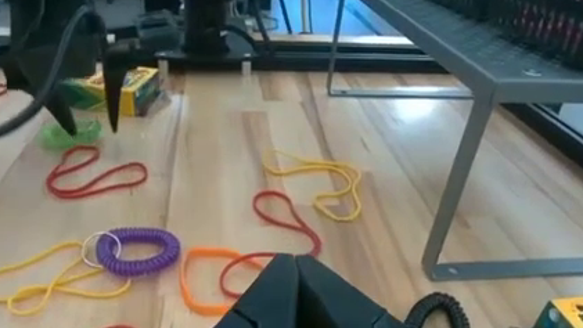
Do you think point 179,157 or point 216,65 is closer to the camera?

Point 179,157

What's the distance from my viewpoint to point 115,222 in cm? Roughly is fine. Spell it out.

Thirty-two centimetres

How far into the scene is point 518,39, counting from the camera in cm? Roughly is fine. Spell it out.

Twenty-nine centimetres

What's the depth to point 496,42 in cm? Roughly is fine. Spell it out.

Twenty-nine centimetres

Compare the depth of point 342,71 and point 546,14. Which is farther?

Point 342,71

